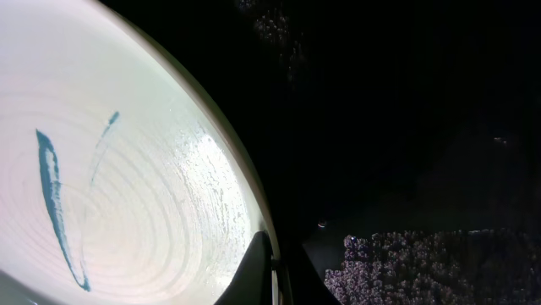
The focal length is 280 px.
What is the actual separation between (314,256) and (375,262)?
0.071 feet

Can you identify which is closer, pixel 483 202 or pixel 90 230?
pixel 483 202

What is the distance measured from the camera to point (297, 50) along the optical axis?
75 millimetres

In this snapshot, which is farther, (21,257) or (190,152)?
(21,257)

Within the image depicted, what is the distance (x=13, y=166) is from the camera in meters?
0.135

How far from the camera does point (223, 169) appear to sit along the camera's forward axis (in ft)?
0.347

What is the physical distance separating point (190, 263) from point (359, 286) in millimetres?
76

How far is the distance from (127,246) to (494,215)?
153 millimetres

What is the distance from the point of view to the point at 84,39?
10.4 centimetres

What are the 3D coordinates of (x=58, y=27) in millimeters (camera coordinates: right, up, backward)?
(-81, 48, -105)

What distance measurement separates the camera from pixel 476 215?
0.082 m

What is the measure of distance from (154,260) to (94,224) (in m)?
0.036

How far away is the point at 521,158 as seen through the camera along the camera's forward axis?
7.3cm

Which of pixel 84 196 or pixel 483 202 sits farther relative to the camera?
pixel 84 196

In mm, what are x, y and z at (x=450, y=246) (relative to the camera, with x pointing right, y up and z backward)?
(60, -31, -88)

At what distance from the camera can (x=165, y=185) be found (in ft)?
0.385

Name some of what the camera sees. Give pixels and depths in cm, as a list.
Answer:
- black tray [381,101]: 7.5 cm
- plate [127,195]: 12.6 cm

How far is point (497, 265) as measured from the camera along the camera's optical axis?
0.087 m
